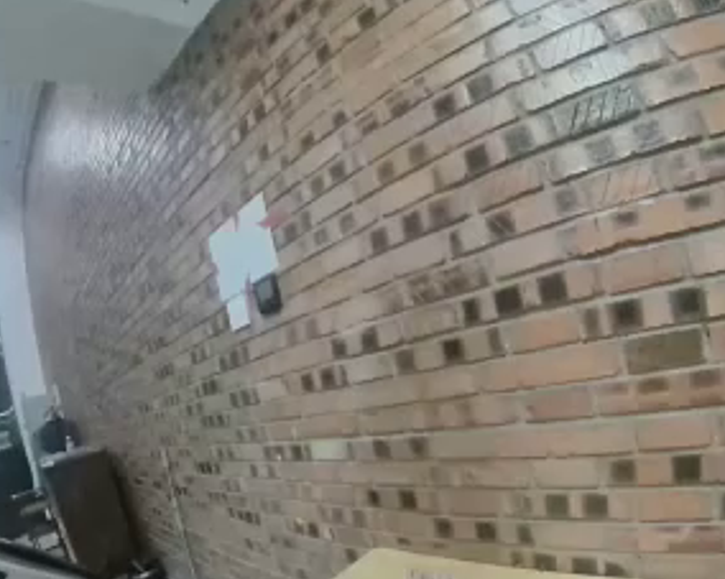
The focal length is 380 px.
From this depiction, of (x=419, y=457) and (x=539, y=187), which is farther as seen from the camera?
(x=419, y=457)

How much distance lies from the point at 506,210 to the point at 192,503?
5.507 ft

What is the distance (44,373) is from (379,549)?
213.71 inches

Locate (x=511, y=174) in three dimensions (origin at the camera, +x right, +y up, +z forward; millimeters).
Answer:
(239, 195, 623)

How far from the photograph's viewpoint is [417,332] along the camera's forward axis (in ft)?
2.402

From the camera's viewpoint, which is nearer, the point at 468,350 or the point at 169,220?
the point at 468,350

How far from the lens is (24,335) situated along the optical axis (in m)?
4.122

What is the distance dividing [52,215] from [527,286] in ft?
13.125

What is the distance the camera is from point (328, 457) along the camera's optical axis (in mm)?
891

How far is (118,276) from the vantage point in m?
1.807

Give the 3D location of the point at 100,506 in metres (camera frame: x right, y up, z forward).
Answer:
(-1.741, -1.290, 1.948)

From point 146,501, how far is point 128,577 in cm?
61.1

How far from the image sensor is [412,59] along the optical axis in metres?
0.742

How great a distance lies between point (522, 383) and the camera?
0.599 m

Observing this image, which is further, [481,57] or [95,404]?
[95,404]

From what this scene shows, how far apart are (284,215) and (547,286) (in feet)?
2.111

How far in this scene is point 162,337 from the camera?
1490 millimetres

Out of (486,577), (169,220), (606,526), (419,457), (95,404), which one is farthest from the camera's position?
(95,404)

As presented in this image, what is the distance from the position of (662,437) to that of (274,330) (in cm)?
88.4

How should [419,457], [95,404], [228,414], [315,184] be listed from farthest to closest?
1. [95,404]
2. [228,414]
3. [315,184]
4. [419,457]

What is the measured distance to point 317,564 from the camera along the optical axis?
0.933 meters

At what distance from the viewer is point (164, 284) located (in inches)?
56.62

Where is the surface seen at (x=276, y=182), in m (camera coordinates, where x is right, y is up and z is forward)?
(-0.212, 0.273, 0.989)
